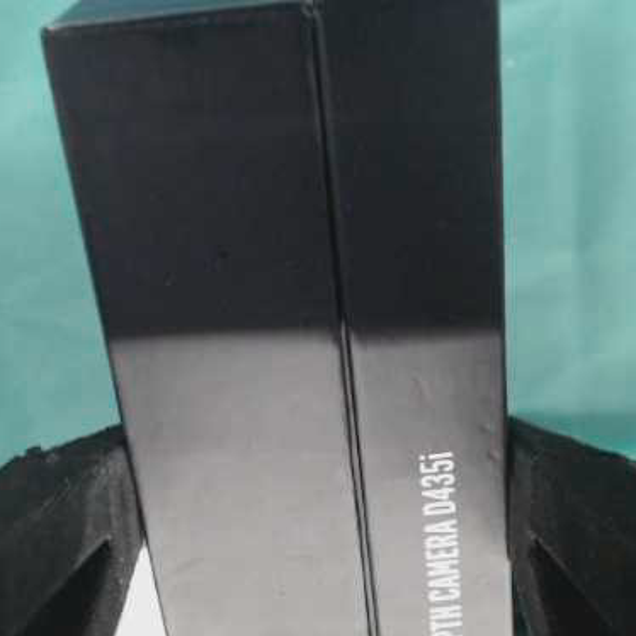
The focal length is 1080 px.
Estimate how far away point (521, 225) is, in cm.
48.1
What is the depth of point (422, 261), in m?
0.141
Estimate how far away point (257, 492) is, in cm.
15.5
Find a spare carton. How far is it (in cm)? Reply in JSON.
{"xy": [240, 340], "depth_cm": 14.5}
